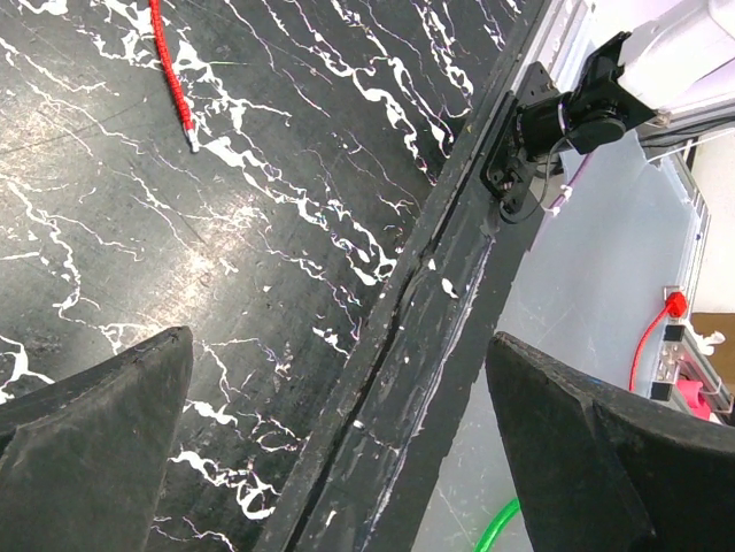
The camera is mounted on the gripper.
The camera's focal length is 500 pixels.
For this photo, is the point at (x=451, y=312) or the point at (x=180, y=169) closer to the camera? The point at (x=180, y=169).
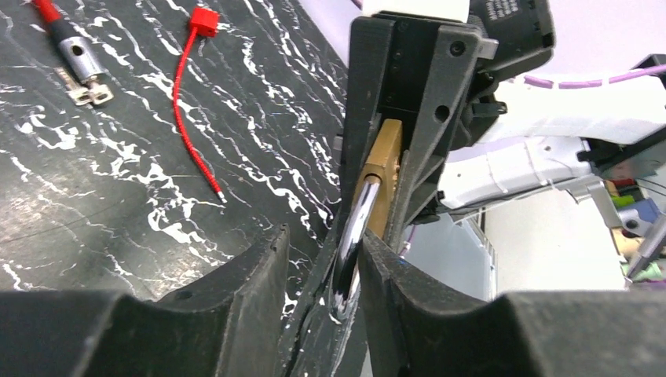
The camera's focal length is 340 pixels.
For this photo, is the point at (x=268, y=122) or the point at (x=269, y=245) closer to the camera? The point at (x=269, y=245).
